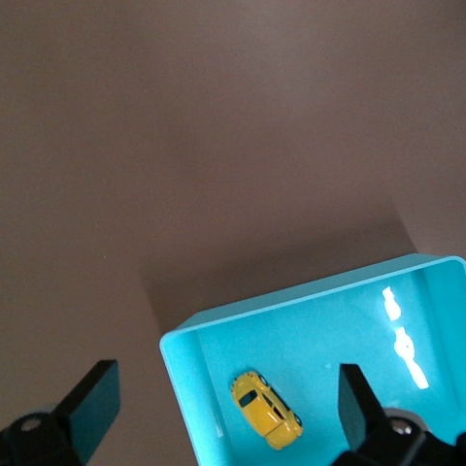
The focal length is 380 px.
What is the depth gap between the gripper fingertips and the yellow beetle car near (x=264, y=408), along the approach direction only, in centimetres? 27.2
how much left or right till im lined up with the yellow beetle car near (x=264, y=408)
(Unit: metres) 0.023 to the right
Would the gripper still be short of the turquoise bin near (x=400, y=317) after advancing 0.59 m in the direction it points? no
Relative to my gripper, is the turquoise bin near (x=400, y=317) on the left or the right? right
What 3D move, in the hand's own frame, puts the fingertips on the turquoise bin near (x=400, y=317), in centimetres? 19.6 to the right, 8.2 down, 30.2 forward
